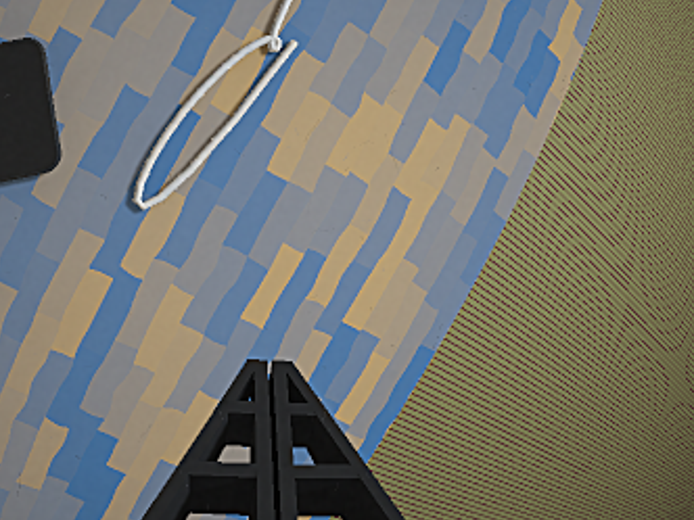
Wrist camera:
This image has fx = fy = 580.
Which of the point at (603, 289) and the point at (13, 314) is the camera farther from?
point at (603, 289)
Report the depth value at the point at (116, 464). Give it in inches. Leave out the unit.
12.9
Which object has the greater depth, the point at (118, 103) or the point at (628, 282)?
point at (628, 282)
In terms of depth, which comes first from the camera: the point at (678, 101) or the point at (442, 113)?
point at (442, 113)
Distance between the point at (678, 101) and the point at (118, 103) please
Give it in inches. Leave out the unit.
68.3
